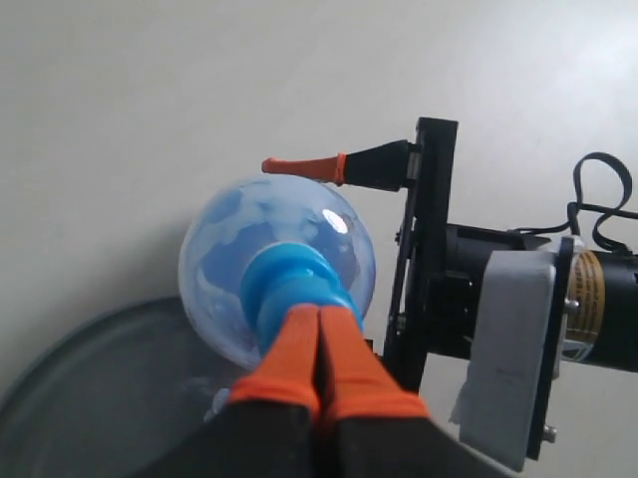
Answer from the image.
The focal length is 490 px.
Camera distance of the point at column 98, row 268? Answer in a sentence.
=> The distance between the lens and the point at column 98, row 268 is 34.7 cm.
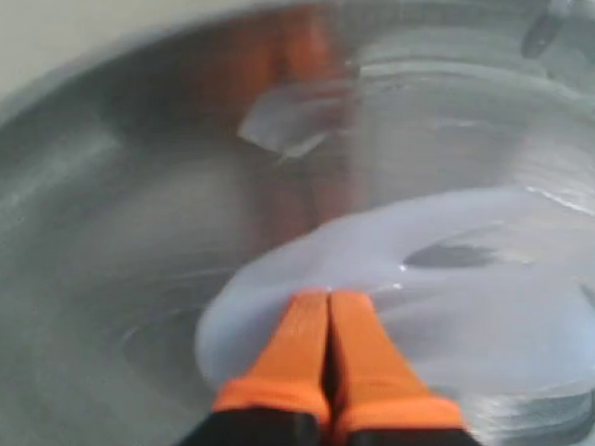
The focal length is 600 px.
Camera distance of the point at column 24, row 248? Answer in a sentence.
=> The distance between the lens and the point at column 24, row 248 is 11.9 cm.
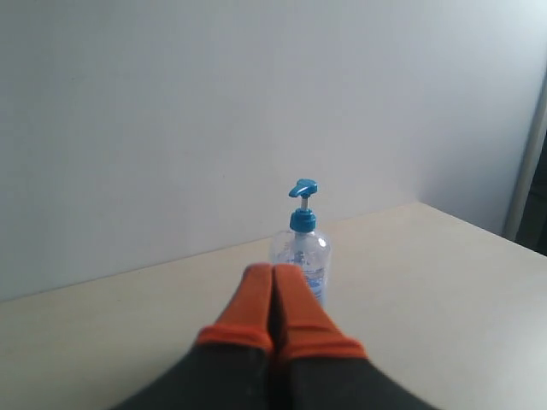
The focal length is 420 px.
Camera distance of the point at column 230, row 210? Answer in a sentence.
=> The distance between the lens and the point at column 230, row 210 is 85.4 cm.
